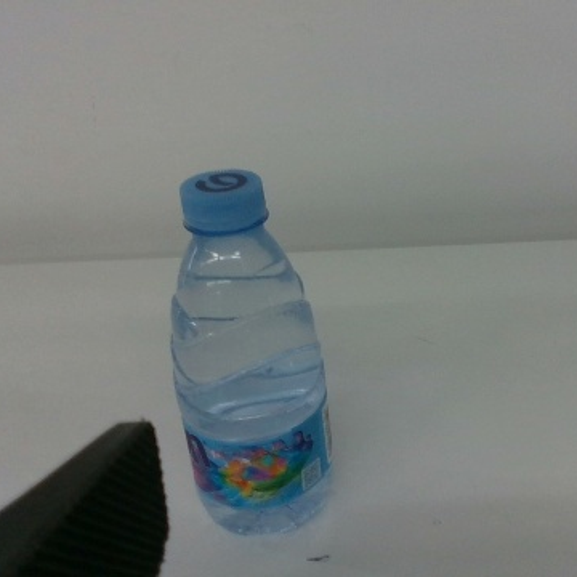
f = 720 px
The distance from the gripper fingertips to the bottle is what, in centimetres? -> ~18.1 centimeters
